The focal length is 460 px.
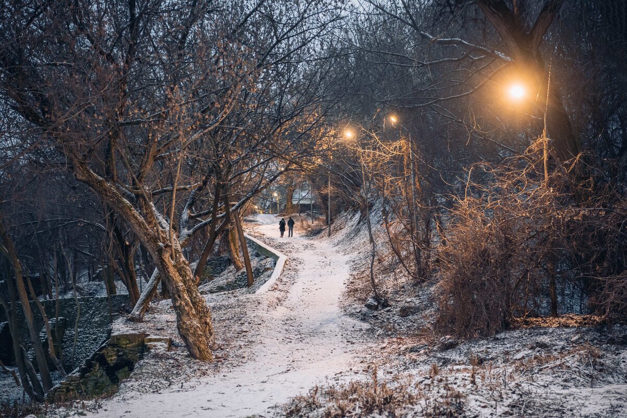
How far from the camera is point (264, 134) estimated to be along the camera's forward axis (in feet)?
38.8

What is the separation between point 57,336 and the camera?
15516mm

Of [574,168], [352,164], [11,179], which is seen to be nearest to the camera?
[574,168]

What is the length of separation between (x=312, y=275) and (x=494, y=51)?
1161cm

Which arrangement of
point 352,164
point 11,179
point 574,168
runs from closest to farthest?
point 574,168
point 11,179
point 352,164

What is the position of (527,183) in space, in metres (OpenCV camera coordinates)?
(3.61, -0.42, 7.71)

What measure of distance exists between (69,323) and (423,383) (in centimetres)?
1722

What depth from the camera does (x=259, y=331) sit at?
1110 centimetres

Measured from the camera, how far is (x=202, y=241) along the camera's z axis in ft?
76.1

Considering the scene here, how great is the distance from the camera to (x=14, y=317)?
1346cm

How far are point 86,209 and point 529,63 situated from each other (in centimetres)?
1531

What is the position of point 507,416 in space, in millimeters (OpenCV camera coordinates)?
(1785, 1912, 4195)

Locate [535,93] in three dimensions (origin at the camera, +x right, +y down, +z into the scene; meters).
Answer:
(4.34, -2.26, 8.91)

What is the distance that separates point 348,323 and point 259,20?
26.7ft

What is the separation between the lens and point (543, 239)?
24.0ft

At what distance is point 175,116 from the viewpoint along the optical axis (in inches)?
401

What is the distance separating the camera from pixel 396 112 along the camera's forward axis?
16.0m

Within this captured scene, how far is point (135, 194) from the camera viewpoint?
34.4 feet

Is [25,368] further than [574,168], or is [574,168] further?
[25,368]

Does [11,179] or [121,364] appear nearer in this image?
[121,364]

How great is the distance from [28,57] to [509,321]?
31.9 feet

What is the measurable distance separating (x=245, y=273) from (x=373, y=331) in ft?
37.5
